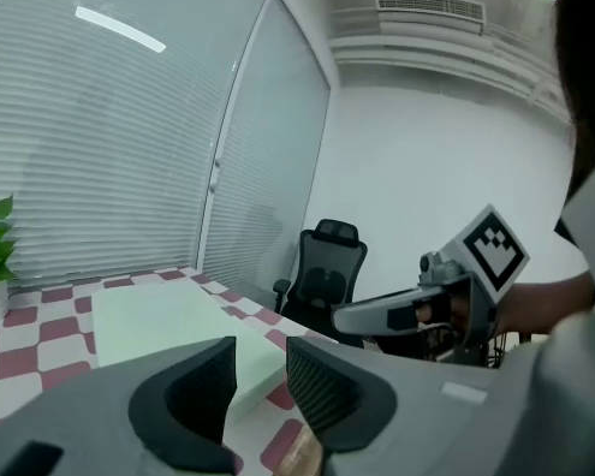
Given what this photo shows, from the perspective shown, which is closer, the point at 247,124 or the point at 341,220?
the point at 247,124

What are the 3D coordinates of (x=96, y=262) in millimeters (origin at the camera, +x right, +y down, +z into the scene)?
(-579, 63, 333)

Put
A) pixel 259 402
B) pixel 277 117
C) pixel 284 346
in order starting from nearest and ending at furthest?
pixel 259 402 < pixel 284 346 < pixel 277 117

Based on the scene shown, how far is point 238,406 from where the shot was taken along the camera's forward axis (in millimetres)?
157

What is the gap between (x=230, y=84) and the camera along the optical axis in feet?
2.029

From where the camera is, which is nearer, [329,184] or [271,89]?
[271,89]

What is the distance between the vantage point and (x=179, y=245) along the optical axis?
2.027ft

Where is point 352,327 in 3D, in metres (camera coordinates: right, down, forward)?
(0.051, 0.079, 0.151)

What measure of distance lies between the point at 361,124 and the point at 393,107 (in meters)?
0.431

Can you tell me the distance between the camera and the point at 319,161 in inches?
66.80

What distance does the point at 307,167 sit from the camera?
1.504 meters

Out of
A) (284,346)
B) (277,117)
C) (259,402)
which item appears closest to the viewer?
(259,402)

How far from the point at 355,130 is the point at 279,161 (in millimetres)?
1040

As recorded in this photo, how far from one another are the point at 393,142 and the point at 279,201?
50.47 inches

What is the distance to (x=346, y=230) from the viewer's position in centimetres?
143.3

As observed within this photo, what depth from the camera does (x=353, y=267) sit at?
1.405m

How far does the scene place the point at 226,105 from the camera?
2.087 feet

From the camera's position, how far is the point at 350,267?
1405 millimetres

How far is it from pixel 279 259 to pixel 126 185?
1179 millimetres

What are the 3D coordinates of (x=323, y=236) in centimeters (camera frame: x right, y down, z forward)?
(21.0, -1.5, 145.1)

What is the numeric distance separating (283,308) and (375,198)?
121.8 centimetres

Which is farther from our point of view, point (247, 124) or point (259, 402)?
point (247, 124)

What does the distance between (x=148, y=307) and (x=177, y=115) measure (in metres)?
0.608
